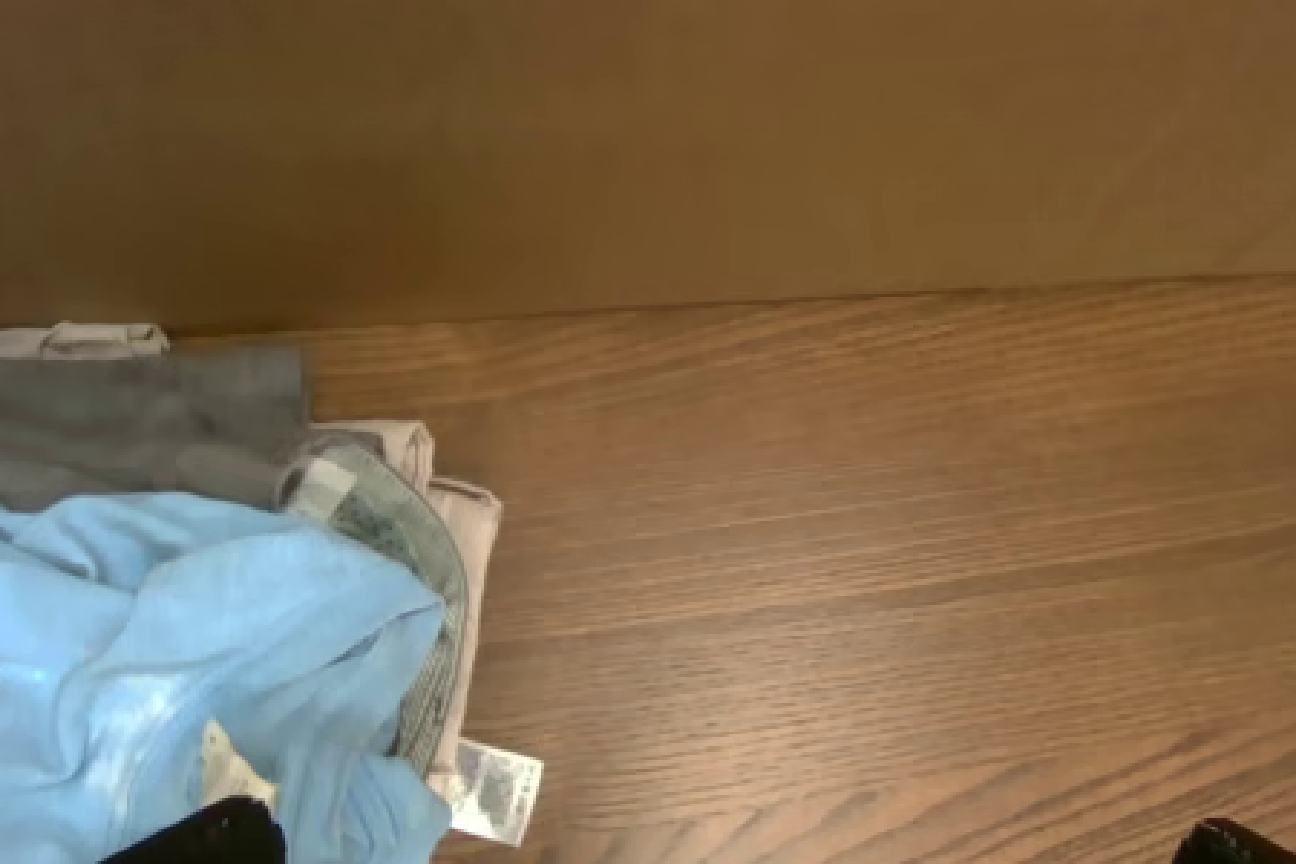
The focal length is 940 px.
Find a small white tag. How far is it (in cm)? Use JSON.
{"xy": [493, 781], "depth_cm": 39.8}
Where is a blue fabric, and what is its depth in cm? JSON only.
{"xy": [33, 643], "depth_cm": 28.1}
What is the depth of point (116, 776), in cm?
28.4
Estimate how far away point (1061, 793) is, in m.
0.45
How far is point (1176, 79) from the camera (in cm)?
36.1
